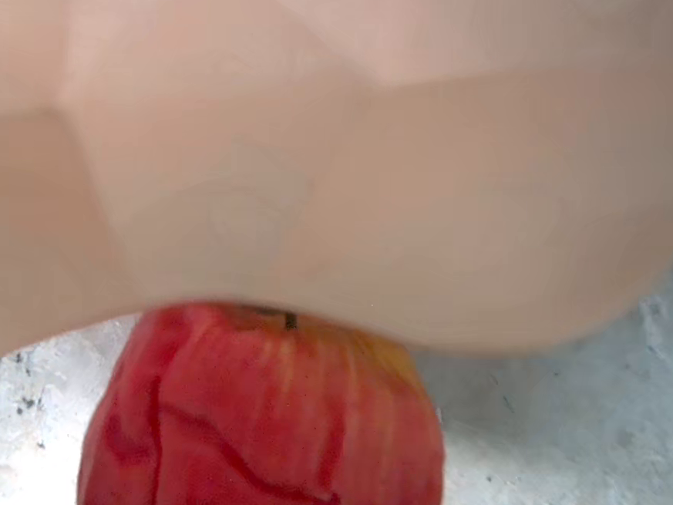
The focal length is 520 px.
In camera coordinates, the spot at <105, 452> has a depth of 7.5 cm.
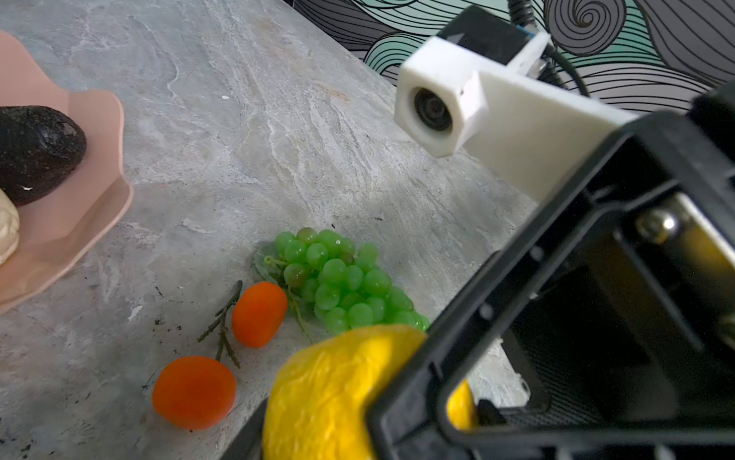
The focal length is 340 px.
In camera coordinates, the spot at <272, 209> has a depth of 33.8 cm.
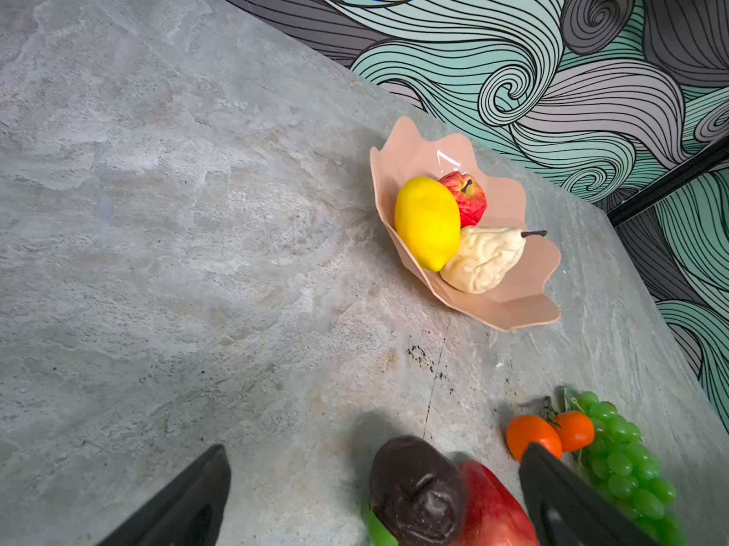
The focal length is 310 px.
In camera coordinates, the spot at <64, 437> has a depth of 15.8 cm.
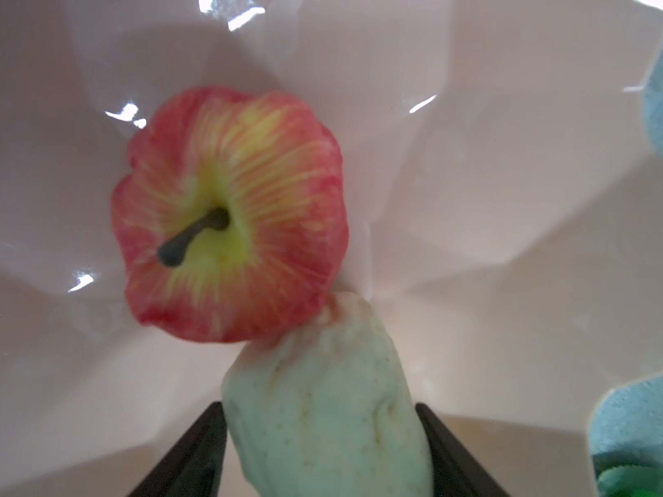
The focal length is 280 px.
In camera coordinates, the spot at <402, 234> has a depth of 12.5 cm.
